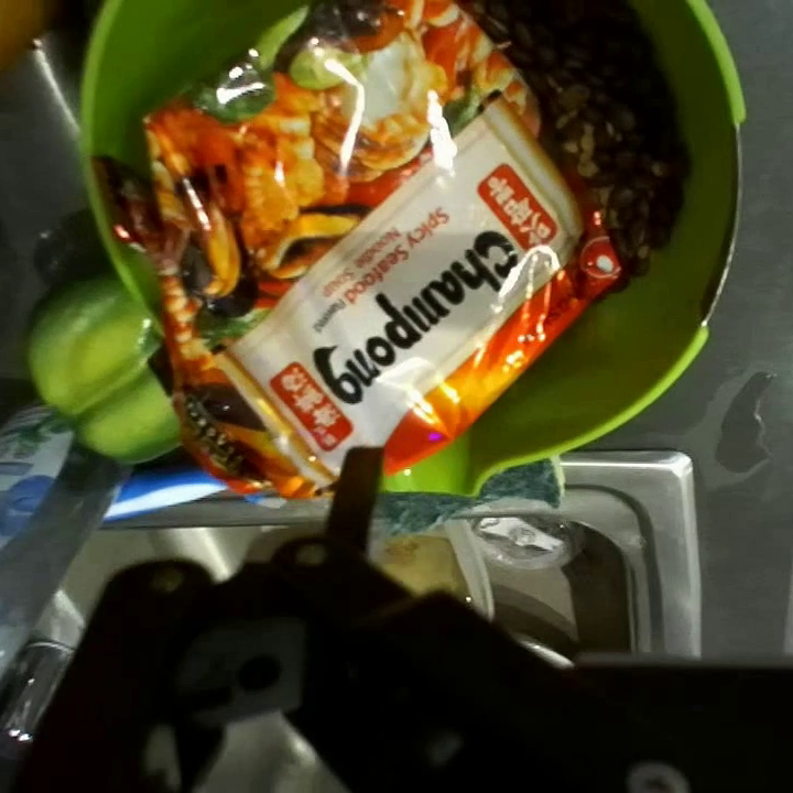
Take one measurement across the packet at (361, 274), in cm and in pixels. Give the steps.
Actual size ≈ 13.2 cm
Edge pixels: (237, 59), (454, 436)
Size in pixels = sqrt((454 - 237)^2 + (436 - 59)^2) = 435 px
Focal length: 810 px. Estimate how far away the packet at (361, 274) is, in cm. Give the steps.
Distance = focal length * actual size / size in pixels = 810 * 13.2 / 435 = 24.6 cm
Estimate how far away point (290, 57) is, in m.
0.233
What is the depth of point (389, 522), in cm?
41.1
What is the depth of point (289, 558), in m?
0.114
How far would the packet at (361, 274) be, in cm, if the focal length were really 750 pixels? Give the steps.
Distance = focal length * actual size / size in pixels = 750 * 13.2 / 435 = 22.8 cm
